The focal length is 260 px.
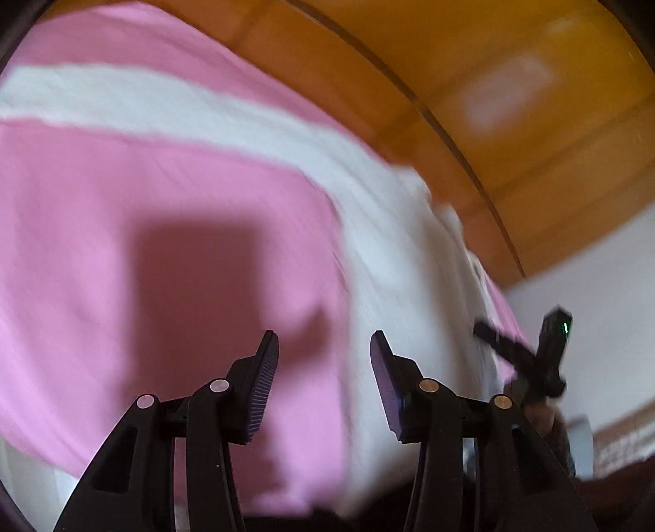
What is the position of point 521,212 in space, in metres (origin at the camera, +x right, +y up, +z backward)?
(0.628, 0.181, -0.650)

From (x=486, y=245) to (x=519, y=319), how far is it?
66.1cm

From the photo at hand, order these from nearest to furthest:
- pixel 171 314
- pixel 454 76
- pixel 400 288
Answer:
1. pixel 171 314
2. pixel 400 288
3. pixel 454 76

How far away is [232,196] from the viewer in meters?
0.17

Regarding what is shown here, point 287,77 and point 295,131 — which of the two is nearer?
point 295,131

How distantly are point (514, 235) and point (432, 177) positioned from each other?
17.32 inches

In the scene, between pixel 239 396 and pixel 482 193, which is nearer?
pixel 239 396

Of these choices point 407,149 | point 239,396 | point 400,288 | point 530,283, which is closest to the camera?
point 239,396

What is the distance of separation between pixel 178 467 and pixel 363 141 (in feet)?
1.99

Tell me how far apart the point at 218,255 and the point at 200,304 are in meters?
0.03

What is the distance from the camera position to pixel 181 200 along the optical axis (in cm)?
13.6

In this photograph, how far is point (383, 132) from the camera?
51.3 centimetres

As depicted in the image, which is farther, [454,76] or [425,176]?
[425,176]

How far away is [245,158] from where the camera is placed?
194mm

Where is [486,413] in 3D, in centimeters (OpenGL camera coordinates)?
(5.2, -4.7, -6.1)

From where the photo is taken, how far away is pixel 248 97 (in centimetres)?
24.5

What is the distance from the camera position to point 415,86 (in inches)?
16.24

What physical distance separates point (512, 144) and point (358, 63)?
1.380 ft

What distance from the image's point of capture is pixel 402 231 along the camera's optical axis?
348 mm

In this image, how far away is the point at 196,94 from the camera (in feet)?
0.60

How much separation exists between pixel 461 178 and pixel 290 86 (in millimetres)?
476

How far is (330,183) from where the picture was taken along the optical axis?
27.4cm

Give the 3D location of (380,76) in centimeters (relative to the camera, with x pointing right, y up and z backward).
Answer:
(10.5, 37.8, -40.3)
